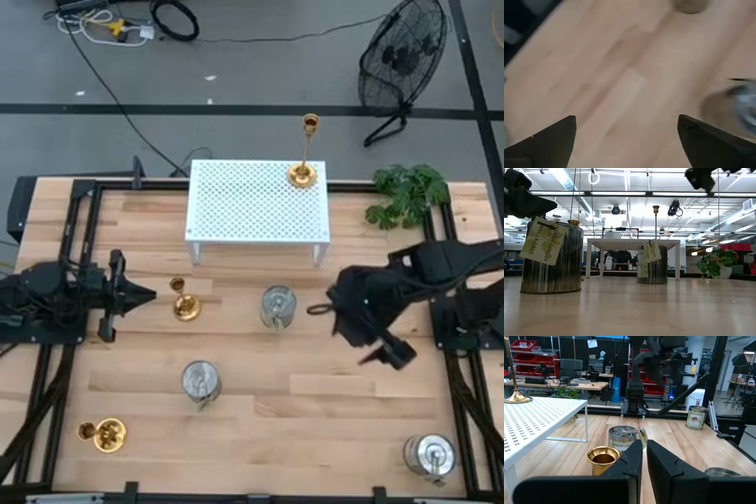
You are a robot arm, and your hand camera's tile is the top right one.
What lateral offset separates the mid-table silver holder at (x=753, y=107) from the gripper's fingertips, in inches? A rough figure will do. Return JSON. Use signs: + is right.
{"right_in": 6}
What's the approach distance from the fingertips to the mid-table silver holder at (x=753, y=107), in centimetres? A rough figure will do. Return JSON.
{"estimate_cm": 9}
